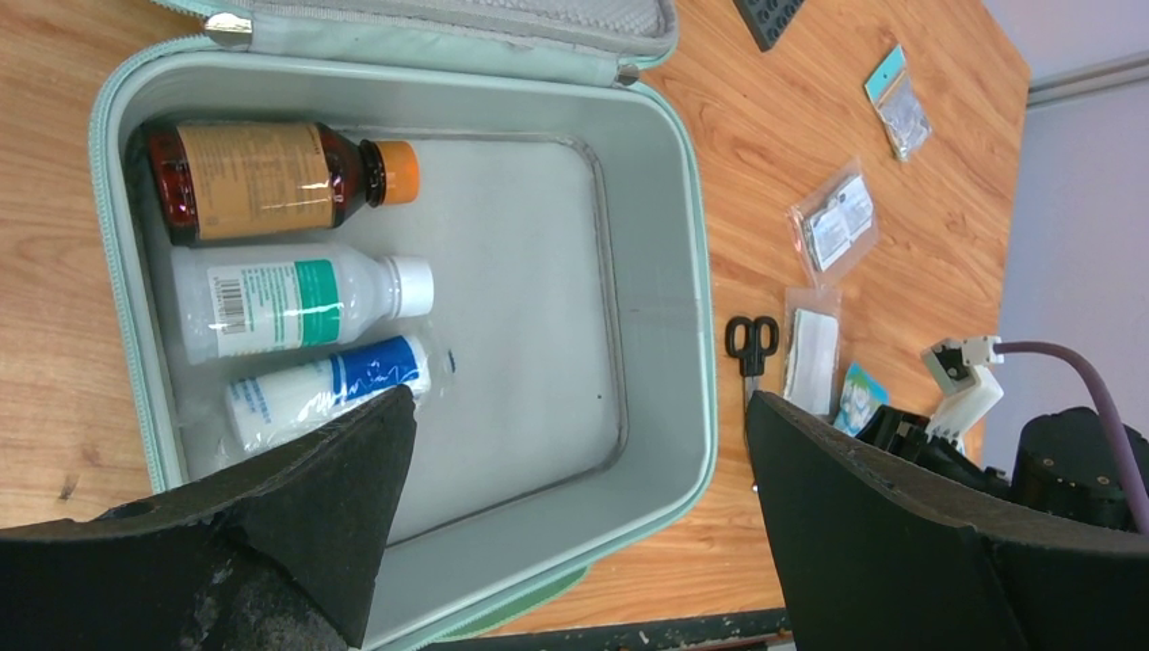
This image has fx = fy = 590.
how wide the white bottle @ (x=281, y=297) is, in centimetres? roughly 4.0 centimetres
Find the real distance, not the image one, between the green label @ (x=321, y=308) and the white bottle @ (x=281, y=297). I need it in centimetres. roughly 1.5 centimetres
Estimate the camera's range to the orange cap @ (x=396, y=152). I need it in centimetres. roughly 25.7 centimetres
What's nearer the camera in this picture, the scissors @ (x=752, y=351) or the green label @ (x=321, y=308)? the green label
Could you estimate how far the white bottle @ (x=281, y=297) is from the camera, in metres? roughly 0.225 metres
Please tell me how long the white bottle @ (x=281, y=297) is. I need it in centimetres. roughly 9.7 centimetres
